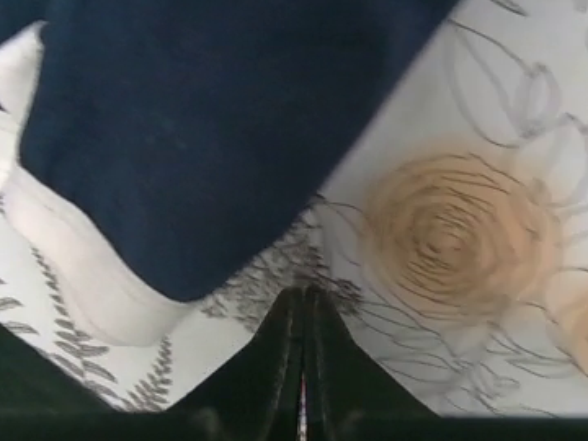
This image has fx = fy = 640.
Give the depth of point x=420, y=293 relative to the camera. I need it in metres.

0.142

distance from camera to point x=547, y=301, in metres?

0.132

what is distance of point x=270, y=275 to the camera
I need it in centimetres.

15.4

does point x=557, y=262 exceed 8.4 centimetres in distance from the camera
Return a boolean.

True

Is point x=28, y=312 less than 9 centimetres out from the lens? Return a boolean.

False

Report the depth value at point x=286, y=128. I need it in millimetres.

119

